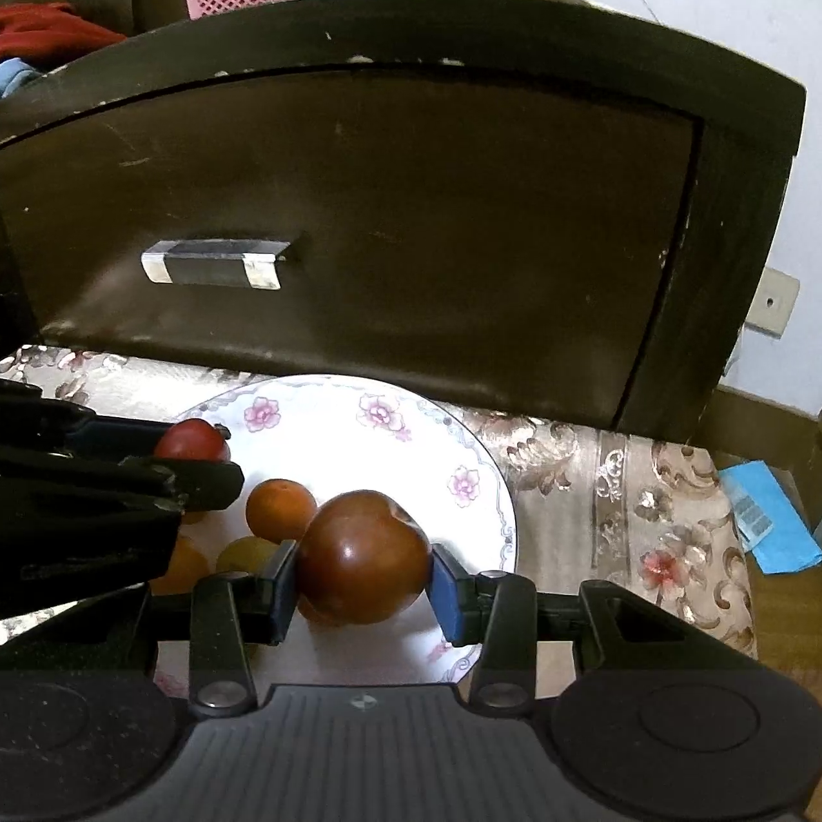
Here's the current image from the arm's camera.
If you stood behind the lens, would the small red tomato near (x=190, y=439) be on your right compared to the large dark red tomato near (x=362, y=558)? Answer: No.
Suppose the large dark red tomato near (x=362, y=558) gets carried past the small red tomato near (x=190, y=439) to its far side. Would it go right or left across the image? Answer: Left.
